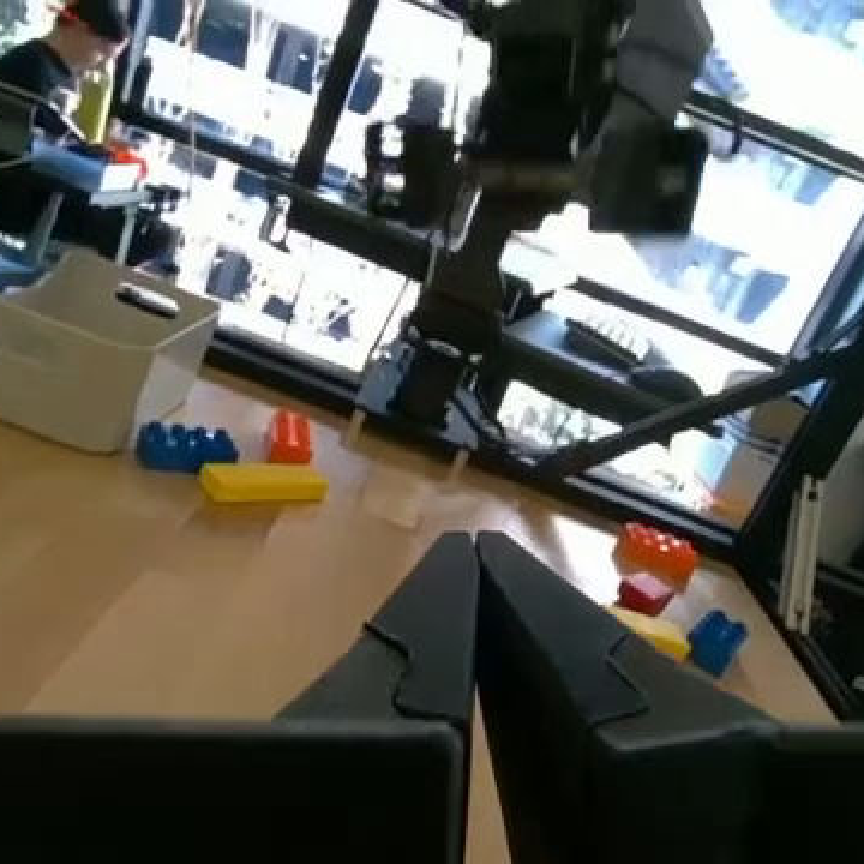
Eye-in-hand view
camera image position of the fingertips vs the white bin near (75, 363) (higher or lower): lower
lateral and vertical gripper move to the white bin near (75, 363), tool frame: 21 cm to the left / 7 cm down
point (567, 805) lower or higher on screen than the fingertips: lower
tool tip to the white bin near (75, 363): 43 cm
